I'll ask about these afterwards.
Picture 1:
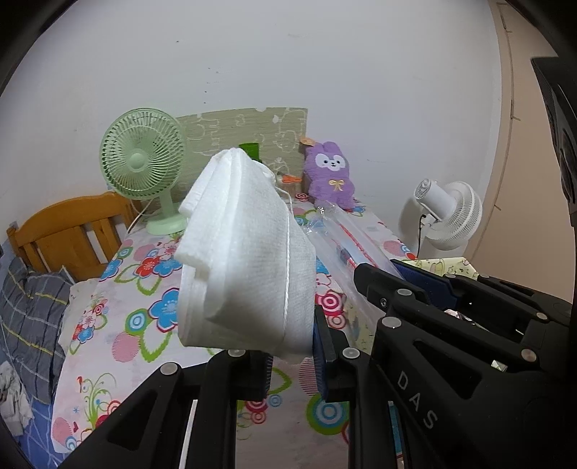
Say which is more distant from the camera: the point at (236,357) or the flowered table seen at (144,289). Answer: the flowered table seen at (144,289)
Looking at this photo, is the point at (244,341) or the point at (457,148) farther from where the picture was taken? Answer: the point at (457,148)
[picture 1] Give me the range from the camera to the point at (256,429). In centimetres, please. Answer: 18.2 cm
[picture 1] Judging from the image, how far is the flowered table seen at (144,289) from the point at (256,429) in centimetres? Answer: 31.2 cm
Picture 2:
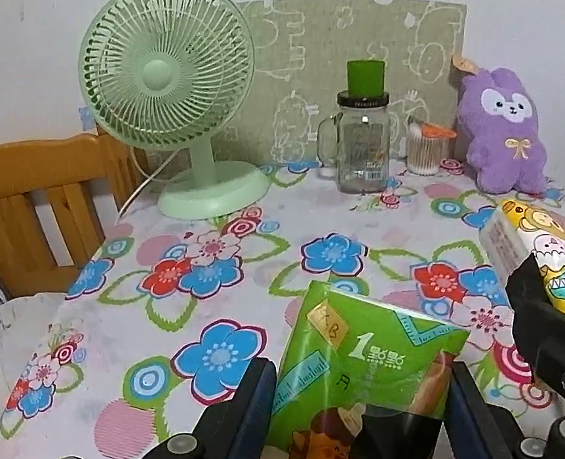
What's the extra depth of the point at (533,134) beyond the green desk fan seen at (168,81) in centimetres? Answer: 10.5 cm
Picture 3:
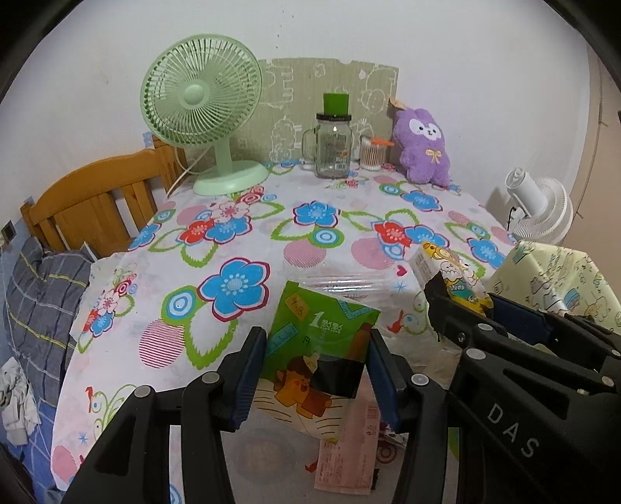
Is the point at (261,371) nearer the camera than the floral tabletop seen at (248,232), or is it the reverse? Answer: the point at (261,371)
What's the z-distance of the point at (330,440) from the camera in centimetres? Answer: 9.8 cm
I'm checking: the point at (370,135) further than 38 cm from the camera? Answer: yes
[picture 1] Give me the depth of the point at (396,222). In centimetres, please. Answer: 87.4 cm
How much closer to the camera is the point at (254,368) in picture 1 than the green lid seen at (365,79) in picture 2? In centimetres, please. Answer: 42.6 cm
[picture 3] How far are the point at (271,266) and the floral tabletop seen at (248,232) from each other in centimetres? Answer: 8.5 cm
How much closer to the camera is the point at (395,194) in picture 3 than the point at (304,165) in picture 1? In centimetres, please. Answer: 18.5 cm
